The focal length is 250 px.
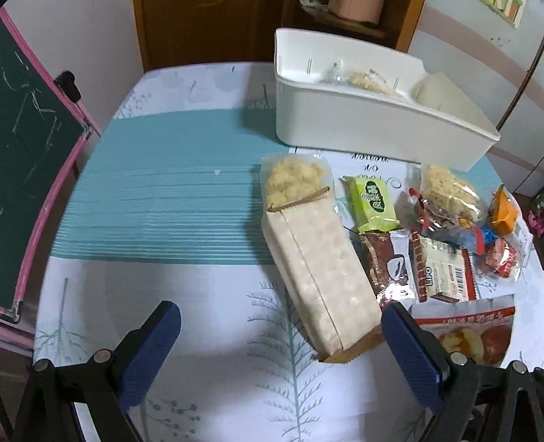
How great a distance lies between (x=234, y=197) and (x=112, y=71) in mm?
1292

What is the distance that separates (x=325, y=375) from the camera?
15.4cm

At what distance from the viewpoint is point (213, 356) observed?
0.517 ft

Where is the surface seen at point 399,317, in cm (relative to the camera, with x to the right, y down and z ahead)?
(5.2, 3.9, 8.7)

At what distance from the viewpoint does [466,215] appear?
0.737ft

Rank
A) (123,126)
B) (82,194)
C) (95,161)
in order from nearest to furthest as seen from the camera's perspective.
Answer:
1. (82,194)
2. (95,161)
3. (123,126)

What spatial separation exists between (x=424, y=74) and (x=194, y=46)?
135.2cm

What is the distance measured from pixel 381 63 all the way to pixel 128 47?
138.3 cm

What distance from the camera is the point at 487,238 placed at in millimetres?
192

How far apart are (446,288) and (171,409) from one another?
0.812 feet

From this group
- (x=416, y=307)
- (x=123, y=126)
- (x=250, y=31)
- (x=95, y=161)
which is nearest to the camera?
(x=416, y=307)

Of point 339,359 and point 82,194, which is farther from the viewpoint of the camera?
point 82,194

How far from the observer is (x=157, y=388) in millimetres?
138

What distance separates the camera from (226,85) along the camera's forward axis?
369mm

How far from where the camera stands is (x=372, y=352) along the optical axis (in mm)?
163

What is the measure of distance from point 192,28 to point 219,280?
153.5cm

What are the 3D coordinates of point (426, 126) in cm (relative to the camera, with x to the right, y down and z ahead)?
(18.2, -11.5, 24.2)

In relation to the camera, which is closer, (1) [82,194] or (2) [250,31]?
(1) [82,194]

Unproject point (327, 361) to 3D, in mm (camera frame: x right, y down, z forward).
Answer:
(39, 99, 154)

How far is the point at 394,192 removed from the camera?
0.258m

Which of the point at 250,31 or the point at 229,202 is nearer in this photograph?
the point at 229,202

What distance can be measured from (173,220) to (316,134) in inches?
6.97

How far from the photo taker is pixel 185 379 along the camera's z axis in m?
0.146
